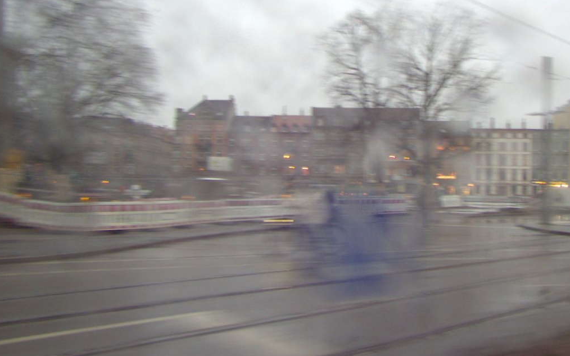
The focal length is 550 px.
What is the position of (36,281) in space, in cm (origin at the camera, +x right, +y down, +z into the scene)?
(-949, 382, 2194)

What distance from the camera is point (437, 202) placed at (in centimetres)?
273

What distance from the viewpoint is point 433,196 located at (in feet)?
9.07

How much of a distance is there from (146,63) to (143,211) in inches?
744

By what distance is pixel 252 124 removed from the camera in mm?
25930

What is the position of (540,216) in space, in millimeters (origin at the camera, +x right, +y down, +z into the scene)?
(11311, 1644, 23758)

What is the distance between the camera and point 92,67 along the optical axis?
3658 centimetres

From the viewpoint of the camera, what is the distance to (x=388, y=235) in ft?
8.83

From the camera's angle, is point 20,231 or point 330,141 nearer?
point 330,141

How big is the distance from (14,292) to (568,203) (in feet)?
134

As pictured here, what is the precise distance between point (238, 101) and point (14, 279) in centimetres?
1145

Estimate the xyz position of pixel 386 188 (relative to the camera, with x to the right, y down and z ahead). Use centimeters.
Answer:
(54, 5, 289)

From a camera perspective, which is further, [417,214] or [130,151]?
[130,151]

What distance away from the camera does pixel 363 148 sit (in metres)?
2.98

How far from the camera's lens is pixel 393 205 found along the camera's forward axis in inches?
111

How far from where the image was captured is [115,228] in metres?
20.6

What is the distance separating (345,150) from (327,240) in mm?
501

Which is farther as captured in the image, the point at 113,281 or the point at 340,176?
the point at 113,281

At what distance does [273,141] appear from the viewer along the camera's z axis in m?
28.3

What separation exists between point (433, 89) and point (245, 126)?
37.5 metres

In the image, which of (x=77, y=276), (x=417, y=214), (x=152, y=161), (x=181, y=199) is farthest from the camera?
(x=181, y=199)

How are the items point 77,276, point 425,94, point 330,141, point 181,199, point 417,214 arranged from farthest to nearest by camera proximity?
point 425,94 → point 181,199 → point 77,276 → point 330,141 → point 417,214

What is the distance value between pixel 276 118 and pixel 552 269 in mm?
23691
